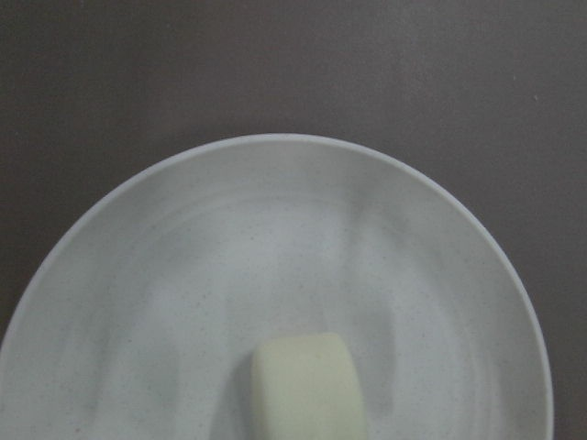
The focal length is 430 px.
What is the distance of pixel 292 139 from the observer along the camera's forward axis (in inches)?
6.54

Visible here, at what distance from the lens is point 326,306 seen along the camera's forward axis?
0.594ft

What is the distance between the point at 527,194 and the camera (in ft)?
0.667

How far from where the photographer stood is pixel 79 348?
160mm

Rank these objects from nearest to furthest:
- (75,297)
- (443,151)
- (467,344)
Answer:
(75,297) < (467,344) < (443,151)

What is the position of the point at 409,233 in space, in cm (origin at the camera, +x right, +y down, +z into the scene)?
(4.9, 0.5, 18.1)

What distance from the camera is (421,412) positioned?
0.589ft

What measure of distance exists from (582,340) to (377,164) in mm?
130

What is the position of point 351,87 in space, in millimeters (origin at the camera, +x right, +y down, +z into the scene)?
(27, -63, 198)

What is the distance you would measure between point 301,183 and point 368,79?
0.211 ft

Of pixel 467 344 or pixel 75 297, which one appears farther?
pixel 467 344

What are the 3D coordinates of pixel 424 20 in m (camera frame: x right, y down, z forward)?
(0.064, -0.099, 0.208)

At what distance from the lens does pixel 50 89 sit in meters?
0.179

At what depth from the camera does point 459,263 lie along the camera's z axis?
17.7cm

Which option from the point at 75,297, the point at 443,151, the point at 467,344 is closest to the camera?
the point at 75,297

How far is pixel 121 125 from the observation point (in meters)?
0.181

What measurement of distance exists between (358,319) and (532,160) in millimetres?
116

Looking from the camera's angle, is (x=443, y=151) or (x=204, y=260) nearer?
(x=204, y=260)

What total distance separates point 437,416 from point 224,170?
0.136m

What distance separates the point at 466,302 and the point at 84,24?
20.2 cm

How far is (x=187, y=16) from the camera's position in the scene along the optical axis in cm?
19.1

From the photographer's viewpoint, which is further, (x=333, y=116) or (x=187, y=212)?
(x=333, y=116)

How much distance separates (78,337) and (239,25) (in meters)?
0.149
